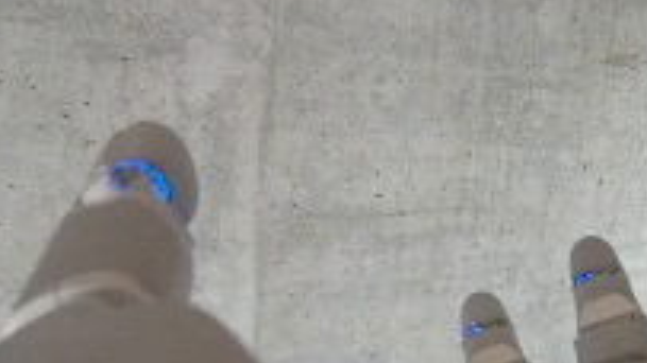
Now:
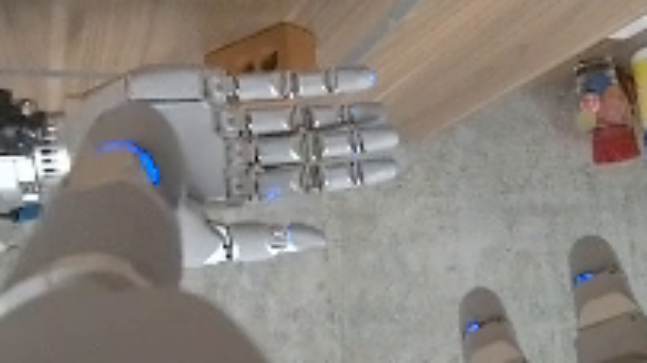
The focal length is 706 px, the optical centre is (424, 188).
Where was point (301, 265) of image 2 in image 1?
out of view
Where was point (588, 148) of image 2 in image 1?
out of view
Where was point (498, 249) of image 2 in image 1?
out of view
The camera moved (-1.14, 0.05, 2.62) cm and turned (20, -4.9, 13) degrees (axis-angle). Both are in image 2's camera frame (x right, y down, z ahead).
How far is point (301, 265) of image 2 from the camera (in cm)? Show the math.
Match in image 1: out of view, so can't triangulate
Depth by eye ≈ 91.2 cm
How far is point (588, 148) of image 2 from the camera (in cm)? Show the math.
Match in image 1: out of view, so can't triangulate
Depth by eye ≈ 119.5 cm
